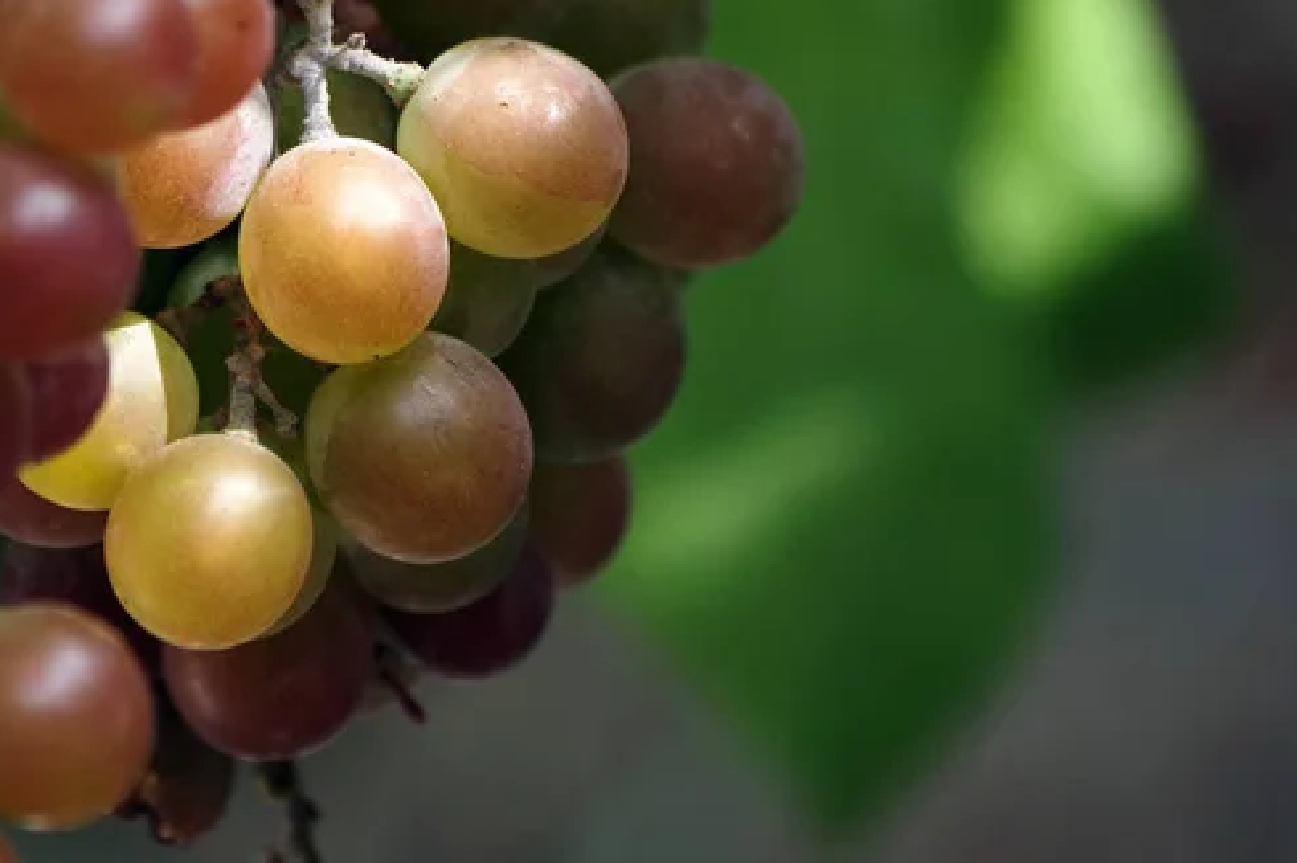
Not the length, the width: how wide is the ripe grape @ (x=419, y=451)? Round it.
2 cm
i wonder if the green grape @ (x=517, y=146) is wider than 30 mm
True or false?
False
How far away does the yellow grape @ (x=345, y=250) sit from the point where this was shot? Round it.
26 cm
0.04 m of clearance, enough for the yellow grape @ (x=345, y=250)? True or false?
True
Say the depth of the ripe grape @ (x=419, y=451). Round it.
27 cm
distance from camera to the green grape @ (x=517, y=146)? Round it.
27 cm
